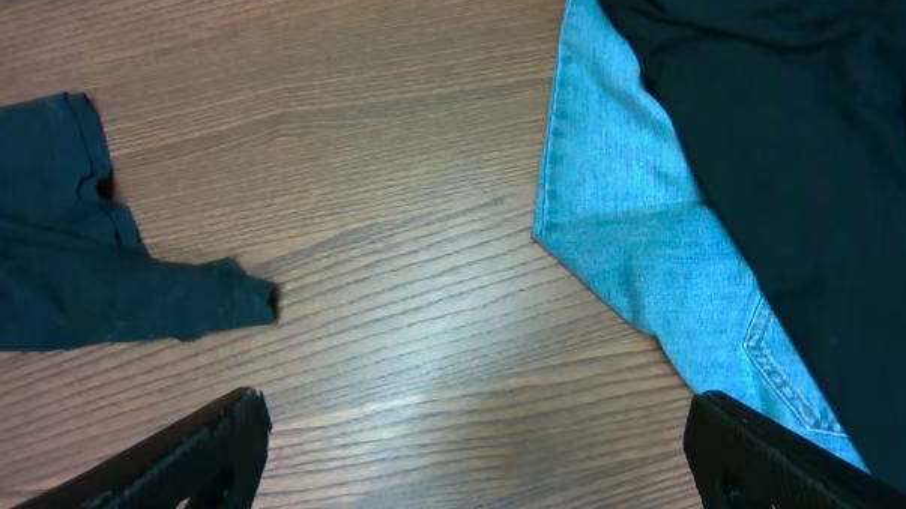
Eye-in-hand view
<question>If the end effector travels 300 millimeters straight along where it's pointed, does it stop short of the blue denim garment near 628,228?</question>
<answer>no</answer>
<question>How far ahead along the tool axis is the dark cloth near 87,293 from the TCP? In millimetres, please. Use a full sentence.</question>
<answer>The fingertips would draw level with the dark cloth near 87,293 after a forward move of 214 millimeters.</answer>
<question>Looking at the image, is the blue denim garment situated on the gripper's left or right? Use a full sentence.</question>
<answer>Relative to the gripper, the blue denim garment is on the right.</answer>
